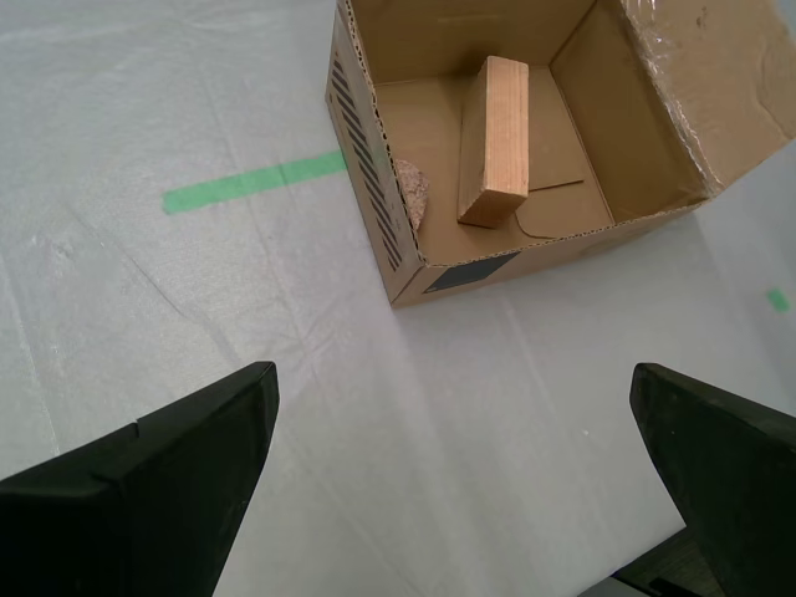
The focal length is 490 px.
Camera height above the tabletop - 36.8 cm
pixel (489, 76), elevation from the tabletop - 6.5 cm
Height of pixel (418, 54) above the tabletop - 3.8 cm
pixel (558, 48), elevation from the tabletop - 2.9 cm
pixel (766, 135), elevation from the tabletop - 13.9 cm
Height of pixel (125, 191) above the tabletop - 0.0 cm
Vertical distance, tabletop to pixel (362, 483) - 0.0 cm
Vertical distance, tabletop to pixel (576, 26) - 5.8 cm
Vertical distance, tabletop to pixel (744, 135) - 13.1 cm
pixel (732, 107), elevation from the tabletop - 13.2 cm
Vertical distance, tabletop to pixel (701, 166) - 10.7 cm
